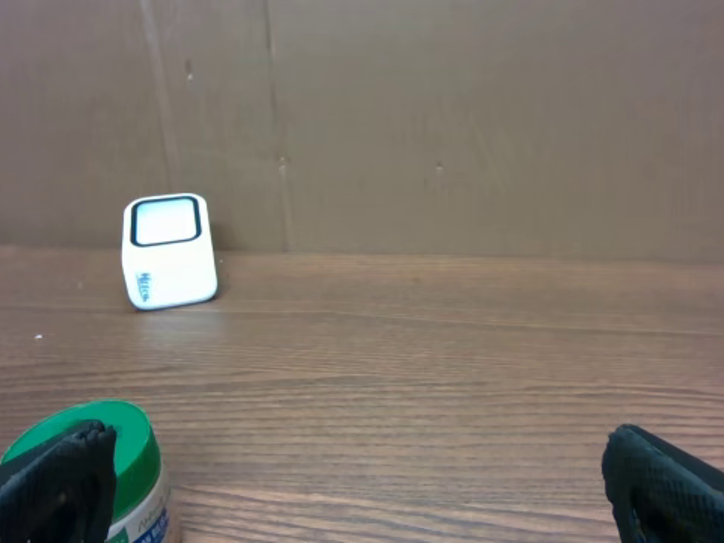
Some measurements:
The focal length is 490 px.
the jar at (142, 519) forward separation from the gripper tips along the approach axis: 8.8 cm
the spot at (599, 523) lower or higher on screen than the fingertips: lower
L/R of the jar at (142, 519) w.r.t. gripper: left
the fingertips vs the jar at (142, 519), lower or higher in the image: higher
